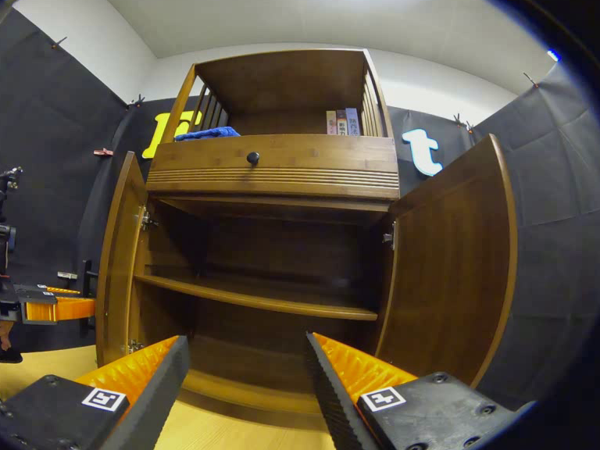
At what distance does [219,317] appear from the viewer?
0.822 metres

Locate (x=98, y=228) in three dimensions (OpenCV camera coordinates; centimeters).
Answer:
(-96.3, 2.0, 92.9)

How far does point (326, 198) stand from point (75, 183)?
44.99 inches

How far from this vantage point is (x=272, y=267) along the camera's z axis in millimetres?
838

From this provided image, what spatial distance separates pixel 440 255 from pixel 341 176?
281mm

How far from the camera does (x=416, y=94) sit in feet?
5.232

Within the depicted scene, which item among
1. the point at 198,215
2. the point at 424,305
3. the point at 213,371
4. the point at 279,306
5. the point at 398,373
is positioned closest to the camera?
the point at 398,373

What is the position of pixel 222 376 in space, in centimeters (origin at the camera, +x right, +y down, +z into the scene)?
(-19.4, 49.2, 56.8)

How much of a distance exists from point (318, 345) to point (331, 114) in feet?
2.768

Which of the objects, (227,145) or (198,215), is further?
(198,215)

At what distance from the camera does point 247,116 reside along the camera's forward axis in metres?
1.017

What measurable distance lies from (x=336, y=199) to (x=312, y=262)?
40.5cm

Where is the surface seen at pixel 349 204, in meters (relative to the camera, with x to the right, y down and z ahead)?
(0.097, -0.045, 0.480)

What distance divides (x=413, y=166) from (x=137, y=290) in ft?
3.833

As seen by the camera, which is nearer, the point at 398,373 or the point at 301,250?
the point at 398,373

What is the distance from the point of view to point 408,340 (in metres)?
0.297

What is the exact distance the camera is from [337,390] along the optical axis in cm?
8.3

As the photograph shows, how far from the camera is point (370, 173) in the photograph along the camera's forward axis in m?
0.480

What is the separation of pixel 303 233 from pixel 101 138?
1.183m

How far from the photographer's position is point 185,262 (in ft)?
2.398

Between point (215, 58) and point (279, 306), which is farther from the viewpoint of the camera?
point (215, 58)

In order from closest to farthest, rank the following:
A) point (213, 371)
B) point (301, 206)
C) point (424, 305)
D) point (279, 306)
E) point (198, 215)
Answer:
point (424, 305), point (279, 306), point (301, 206), point (213, 371), point (198, 215)

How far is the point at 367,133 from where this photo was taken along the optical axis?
803 millimetres
